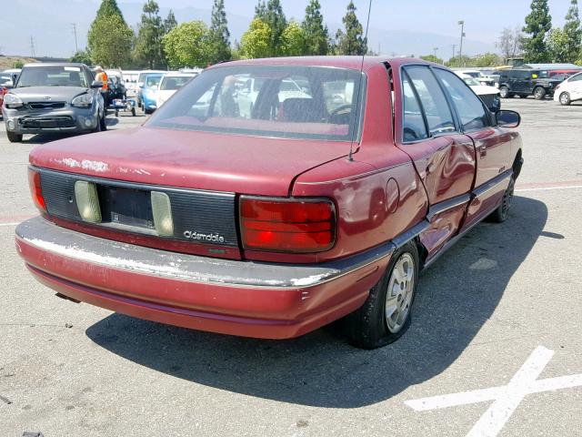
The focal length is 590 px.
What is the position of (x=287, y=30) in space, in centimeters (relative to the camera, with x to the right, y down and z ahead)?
(-42, -2497, 7850)

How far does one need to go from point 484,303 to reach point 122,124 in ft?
49.9

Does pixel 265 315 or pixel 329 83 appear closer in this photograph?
pixel 265 315

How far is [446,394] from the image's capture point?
286cm

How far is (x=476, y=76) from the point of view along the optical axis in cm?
3519

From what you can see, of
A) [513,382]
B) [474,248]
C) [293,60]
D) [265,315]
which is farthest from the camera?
[474,248]

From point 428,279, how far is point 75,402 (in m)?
2.65

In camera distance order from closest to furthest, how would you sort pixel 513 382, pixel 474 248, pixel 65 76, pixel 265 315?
pixel 265 315
pixel 513 382
pixel 474 248
pixel 65 76

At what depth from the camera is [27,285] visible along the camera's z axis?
4.22m

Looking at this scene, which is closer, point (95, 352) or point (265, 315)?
point (265, 315)

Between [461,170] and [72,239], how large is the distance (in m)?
2.60

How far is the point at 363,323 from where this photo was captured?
314 cm

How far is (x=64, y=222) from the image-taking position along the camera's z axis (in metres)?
3.10

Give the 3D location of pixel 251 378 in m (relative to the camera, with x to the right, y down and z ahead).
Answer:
(-0.20, 0.81, 2.99)

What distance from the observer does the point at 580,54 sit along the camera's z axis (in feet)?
195

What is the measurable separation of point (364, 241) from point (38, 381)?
1.76 metres

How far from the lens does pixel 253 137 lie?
10.6 feet

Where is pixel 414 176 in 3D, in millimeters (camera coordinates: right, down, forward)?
(685, -235, 3281)

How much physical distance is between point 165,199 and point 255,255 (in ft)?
1.58

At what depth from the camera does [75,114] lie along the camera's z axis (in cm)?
1198

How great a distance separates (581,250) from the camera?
5254 mm

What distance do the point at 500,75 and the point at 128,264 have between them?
115 ft

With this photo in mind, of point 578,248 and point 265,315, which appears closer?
point 265,315
